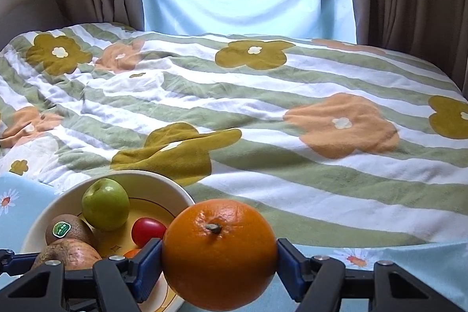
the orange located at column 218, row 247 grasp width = 1.9 in
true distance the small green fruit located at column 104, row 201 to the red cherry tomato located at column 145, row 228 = 2.0 in
